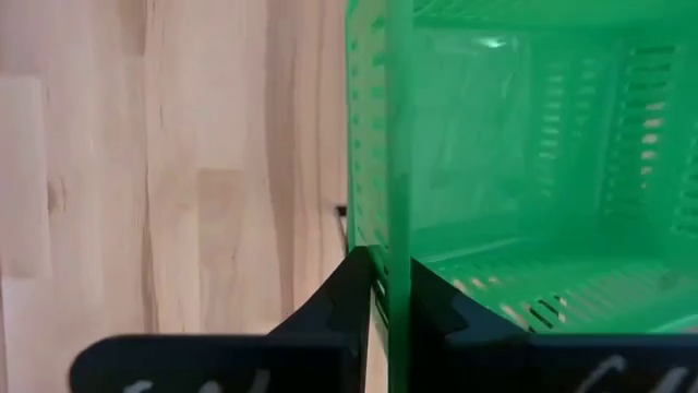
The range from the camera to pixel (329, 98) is 34.5 centimeters.
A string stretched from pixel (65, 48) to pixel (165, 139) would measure 11.9 centimeters.
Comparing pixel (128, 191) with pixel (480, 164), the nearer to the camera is pixel (480, 164).
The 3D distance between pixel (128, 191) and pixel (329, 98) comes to 21.4 centimeters.
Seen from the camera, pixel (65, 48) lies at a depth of 32.3 centimeters.
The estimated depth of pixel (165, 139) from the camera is 33.8 centimeters.
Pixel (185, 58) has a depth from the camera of 33.2 centimeters.
